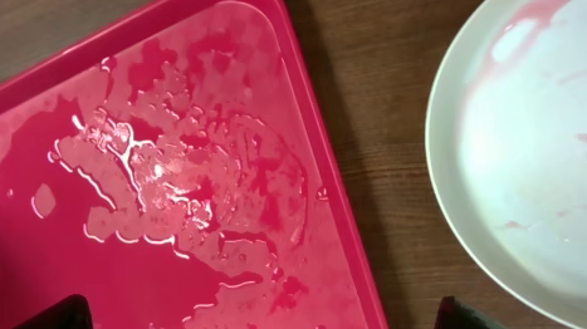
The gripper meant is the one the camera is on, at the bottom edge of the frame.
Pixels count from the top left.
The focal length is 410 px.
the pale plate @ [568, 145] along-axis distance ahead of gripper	11.9 centimeters
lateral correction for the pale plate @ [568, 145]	right
